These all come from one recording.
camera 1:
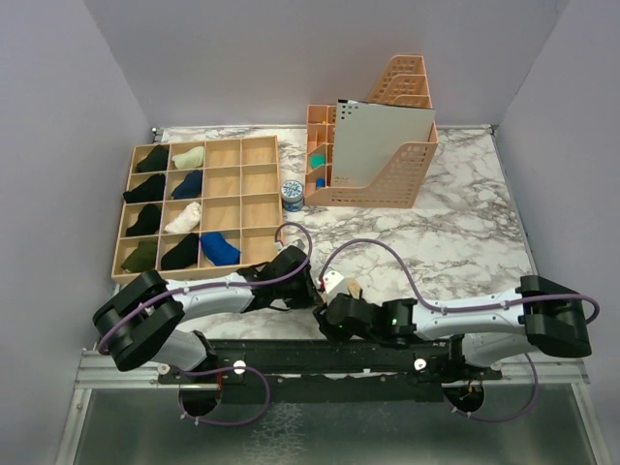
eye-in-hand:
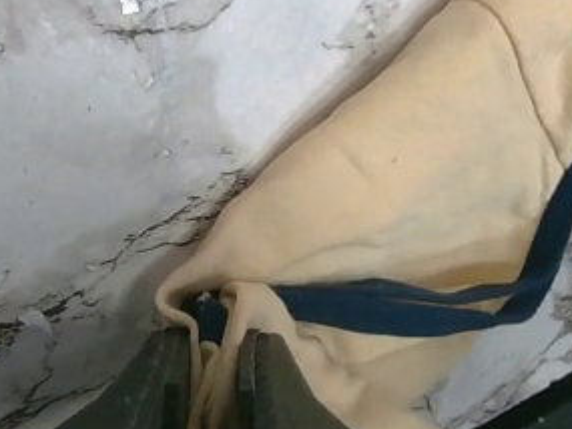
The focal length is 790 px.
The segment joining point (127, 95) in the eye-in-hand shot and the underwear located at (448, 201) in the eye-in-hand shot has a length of eight centimetres.
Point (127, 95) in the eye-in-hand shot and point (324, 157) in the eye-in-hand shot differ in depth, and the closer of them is point (127, 95) in the eye-in-hand shot.
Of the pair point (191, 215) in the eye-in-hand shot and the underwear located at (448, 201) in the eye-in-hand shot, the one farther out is the underwear located at (448, 201) in the eye-in-hand shot.
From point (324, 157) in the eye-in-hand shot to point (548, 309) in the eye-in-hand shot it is fourteen centimetres.
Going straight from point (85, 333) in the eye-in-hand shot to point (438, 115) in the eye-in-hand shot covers eight centimetres.
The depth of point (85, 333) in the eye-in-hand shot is fourteen centimetres.
